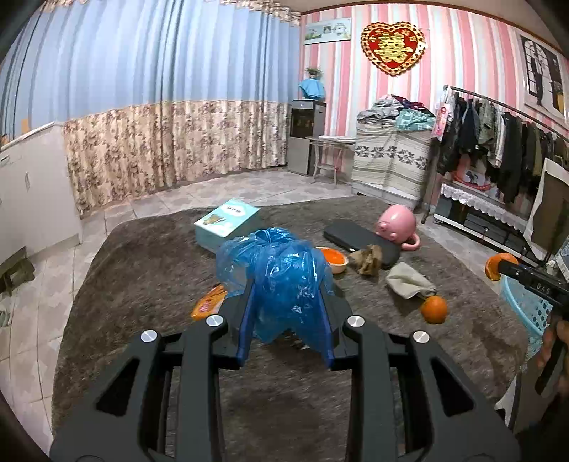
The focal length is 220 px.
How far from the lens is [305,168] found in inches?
112.46

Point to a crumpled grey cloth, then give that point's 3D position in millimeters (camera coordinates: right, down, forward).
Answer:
[409, 283], at (195, 88, 295)

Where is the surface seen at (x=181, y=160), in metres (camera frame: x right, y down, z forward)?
(-1.123, -0.728, 2.150)

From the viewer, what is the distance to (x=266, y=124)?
2.688m

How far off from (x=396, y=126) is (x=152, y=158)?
7.883ft

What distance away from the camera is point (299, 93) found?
275.7 centimetres

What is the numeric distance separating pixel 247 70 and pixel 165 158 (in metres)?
1.441

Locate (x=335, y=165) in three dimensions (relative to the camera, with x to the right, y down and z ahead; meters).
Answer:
(0.644, -0.769, 2.663)

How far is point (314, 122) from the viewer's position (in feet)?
8.503

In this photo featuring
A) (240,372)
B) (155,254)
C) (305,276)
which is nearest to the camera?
(305,276)

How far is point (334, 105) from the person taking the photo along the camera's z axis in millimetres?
2567

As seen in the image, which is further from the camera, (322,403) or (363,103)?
(363,103)

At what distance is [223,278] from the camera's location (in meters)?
0.141

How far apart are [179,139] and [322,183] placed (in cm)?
173.8

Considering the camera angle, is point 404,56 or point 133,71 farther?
point 404,56

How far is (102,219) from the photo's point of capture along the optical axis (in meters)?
1.480

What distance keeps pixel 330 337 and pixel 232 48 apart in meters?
2.874

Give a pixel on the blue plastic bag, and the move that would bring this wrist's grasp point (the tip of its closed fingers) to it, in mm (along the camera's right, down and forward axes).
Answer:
(281, 281), offset (-1, -7, -22)

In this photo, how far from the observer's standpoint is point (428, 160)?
1.677m
